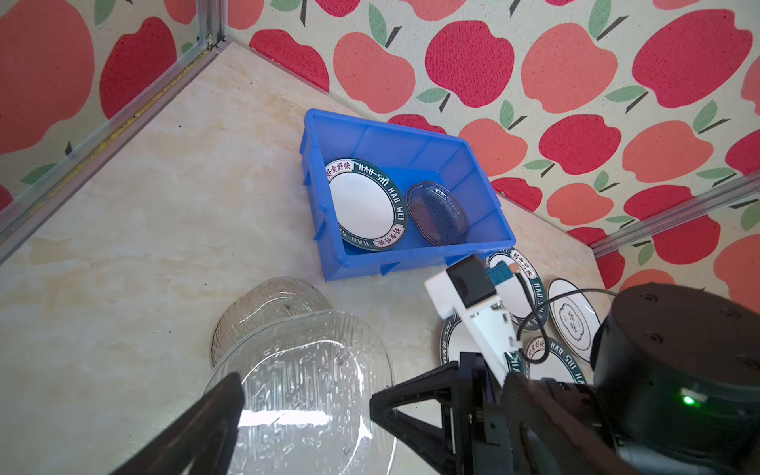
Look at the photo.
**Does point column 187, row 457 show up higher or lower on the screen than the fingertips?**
lower

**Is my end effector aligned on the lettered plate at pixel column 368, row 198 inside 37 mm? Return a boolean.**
false

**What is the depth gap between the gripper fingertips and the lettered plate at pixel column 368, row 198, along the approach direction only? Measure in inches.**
15.9 in

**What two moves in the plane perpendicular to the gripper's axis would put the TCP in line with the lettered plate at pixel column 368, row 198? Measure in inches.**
0.2 in to the left, 3.1 in down

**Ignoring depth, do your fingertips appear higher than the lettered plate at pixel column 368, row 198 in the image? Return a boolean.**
false

